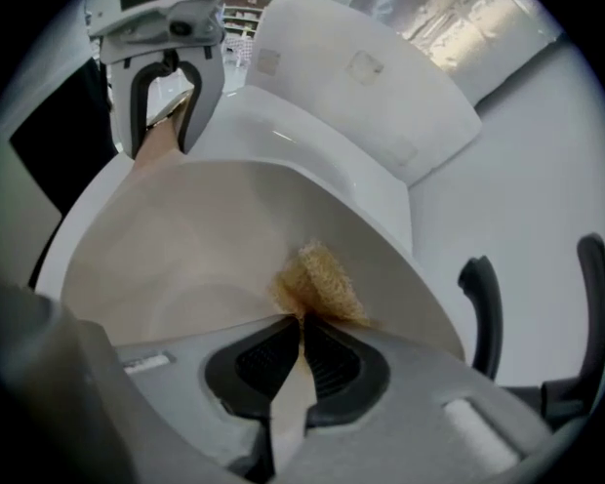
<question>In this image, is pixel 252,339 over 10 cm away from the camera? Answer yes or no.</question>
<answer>no</answer>
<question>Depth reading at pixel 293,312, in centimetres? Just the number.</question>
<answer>11.2</answer>
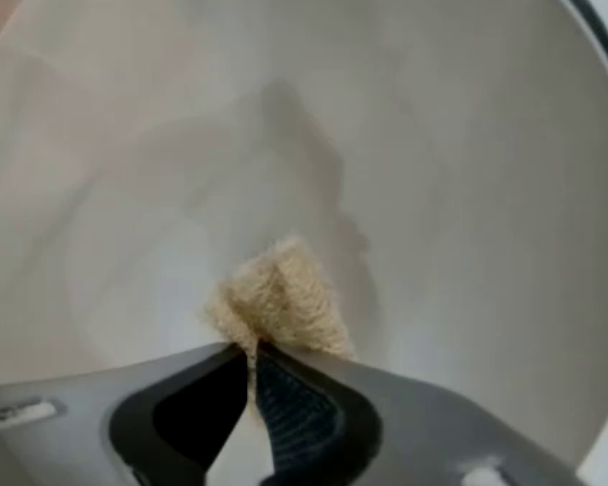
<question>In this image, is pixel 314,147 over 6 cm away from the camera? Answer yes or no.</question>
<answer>yes</answer>
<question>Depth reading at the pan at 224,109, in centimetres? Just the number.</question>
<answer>11.9</answer>
